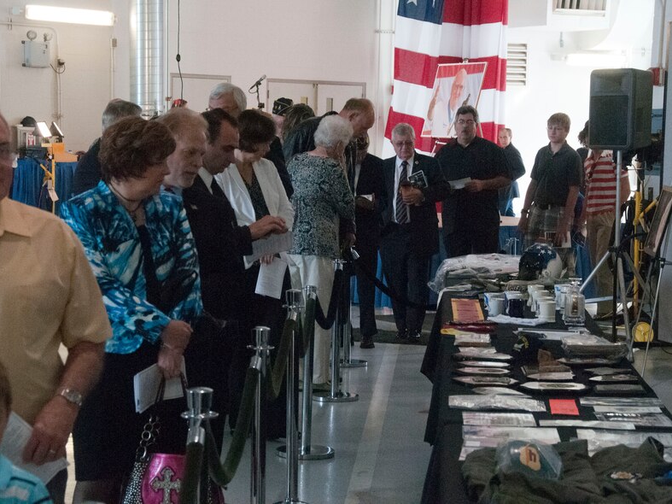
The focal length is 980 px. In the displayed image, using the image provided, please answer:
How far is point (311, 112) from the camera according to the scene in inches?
239

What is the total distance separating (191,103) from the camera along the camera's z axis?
462 inches

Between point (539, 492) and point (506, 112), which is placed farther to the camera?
point (506, 112)

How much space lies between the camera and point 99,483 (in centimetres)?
244

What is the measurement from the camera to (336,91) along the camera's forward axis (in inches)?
476

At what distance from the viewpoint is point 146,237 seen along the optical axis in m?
2.47

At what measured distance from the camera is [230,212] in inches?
130

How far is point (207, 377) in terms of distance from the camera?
2946 millimetres

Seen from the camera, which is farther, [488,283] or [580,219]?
[580,219]

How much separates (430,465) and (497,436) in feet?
0.64

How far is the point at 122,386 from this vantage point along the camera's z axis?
247 centimetres

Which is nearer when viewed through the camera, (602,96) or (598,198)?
(602,96)

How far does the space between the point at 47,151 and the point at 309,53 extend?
3312 mm

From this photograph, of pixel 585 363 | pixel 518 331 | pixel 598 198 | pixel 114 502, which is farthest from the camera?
pixel 598 198

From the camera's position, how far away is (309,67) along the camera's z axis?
39.3ft

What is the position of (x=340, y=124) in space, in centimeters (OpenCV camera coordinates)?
(2, -65, 499)

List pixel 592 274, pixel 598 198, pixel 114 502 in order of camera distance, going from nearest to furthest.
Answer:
pixel 114 502, pixel 592 274, pixel 598 198

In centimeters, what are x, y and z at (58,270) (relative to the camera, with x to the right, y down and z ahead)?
(-53, 3, 187)

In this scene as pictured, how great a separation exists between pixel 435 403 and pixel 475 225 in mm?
3698

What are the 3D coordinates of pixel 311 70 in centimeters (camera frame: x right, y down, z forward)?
(-30, -221, 1199)

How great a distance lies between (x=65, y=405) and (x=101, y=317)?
0.19 meters

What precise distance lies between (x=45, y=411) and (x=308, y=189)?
10.7ft

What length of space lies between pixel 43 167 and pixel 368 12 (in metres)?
4.35
